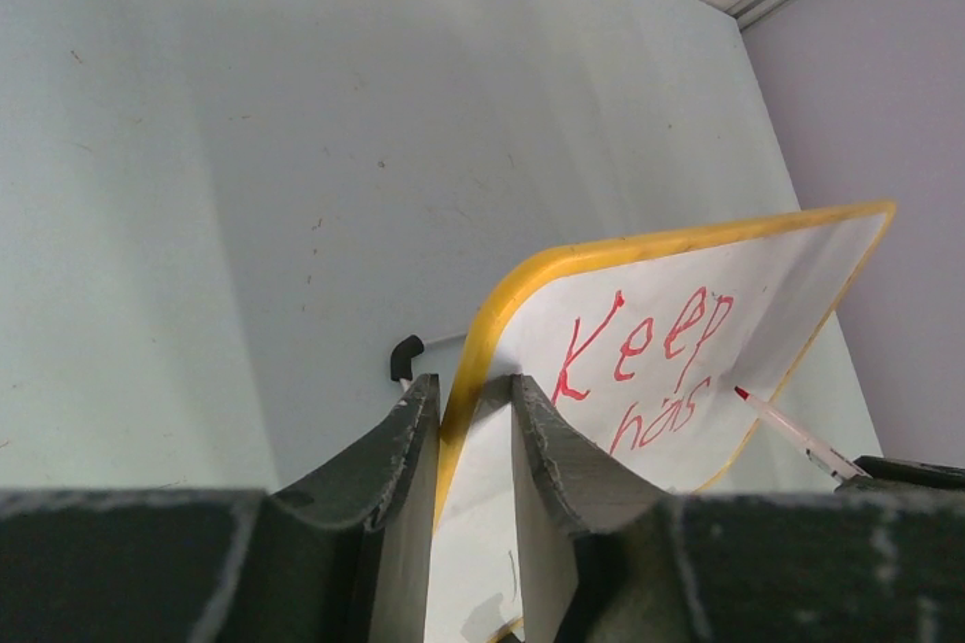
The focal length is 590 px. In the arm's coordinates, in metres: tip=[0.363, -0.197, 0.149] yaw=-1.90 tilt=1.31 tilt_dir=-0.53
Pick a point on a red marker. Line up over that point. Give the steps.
Red marker: pixel (816, 450)
Spot straight below the gripper: (477, 390)
Offset right in the image: about 0.179 m
Offset up in the image: about 0.000 m
Image right, in the arm's axes = (cos(yaw), sin(yaw)) = (cos(-1.90), sin(-1.90)) = (-0.323, -0.946)
Image up, in the arm's axes = (-sin(yaw), cos(yaw)) = (0.946, -0.323)
Move = offset right * image right + offset up * image up = 0.179 * (-0.323, -0.946) + 0.000 * (0.946, -0.323) = (-0.058, -0.169) m
Goal = tip + move = (0.363, -0.197) + (-0.058, -0.169) = (0.305, -0.366) m
Distance to move = sqrt((-0.058)^2 + (-0.169)^2) = 0.179 m
Lined up before the move (within 0.02 m)? 0.179 >= 0.02, so no
